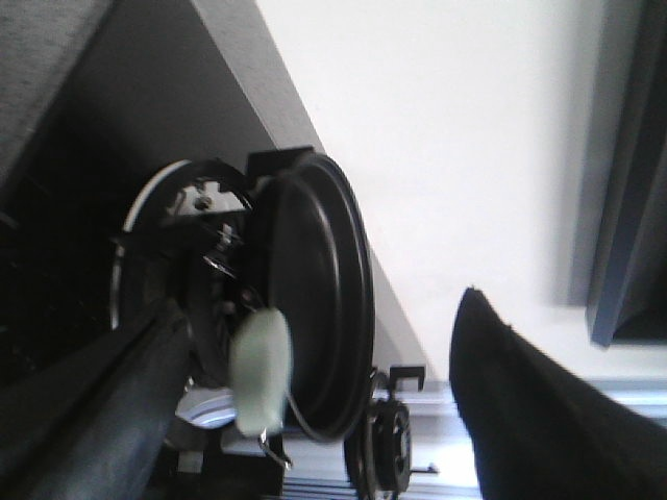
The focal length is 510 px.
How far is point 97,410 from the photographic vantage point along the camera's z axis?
0.249 ft

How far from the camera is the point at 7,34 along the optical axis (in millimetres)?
210

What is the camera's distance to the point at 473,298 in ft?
0.37

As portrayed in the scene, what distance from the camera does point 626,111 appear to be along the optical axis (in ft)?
1.56

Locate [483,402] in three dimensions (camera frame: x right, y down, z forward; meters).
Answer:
(0.028, 0.033, 0.098)

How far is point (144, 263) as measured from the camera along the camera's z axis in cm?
25.1

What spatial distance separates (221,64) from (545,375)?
1.137ft

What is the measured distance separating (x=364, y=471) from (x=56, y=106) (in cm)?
50.7

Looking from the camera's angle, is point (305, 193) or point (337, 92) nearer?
point (305, 193)

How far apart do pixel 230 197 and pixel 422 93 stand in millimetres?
249

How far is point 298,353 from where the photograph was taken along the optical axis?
30.9 centimetres

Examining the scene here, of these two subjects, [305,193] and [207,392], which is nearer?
[207,392]

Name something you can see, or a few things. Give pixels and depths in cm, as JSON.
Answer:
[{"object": "pan", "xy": [344, 239], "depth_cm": 35.8}]

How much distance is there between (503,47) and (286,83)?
201 mm

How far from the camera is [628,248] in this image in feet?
1.91

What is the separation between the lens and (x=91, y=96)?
0.25m

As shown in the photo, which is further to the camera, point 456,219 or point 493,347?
point 456,219

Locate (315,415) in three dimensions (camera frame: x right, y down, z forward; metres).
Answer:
(-0.011, 0.109, 0.296)
